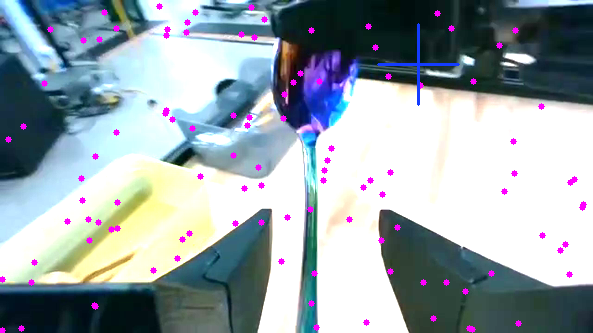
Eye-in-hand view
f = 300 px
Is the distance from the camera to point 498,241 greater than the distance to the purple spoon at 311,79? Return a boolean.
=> True
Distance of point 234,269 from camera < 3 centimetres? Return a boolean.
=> False
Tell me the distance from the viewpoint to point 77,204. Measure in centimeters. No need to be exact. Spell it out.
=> Thirty-one centimetres.
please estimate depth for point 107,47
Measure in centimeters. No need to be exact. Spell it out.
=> Three hundred forty-seven centimetres.
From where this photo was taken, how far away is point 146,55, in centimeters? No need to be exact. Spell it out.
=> Three hundred thirty centimetres.
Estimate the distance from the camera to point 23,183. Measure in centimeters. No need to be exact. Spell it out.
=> One hundred eighty centimetres.
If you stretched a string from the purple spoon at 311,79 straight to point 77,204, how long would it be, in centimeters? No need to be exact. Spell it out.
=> Thirty centimetres.
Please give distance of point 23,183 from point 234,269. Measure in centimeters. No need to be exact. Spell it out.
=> Two hundred forty centimetres.
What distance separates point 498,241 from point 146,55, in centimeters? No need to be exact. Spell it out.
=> Three hundred eighty centimetres.
